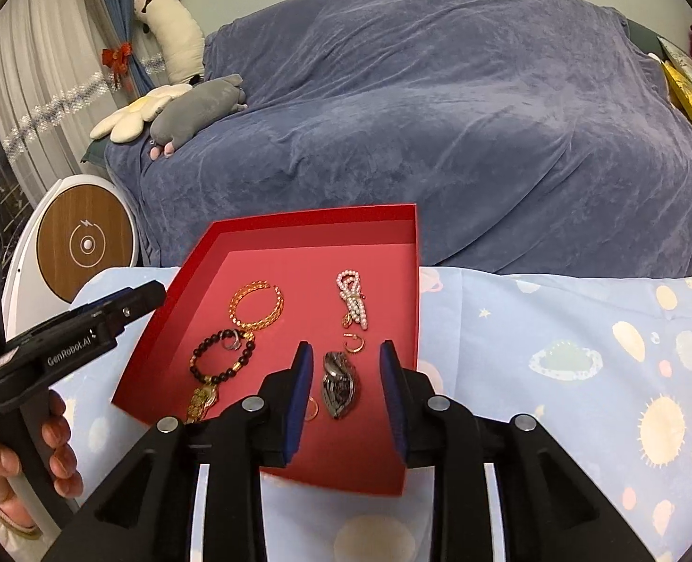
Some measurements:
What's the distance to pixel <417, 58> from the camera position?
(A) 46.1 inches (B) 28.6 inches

B

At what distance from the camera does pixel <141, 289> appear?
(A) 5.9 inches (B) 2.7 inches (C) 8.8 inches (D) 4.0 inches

A

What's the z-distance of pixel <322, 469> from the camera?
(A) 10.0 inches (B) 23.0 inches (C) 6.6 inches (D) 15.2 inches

C

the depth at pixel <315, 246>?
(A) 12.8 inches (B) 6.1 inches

A

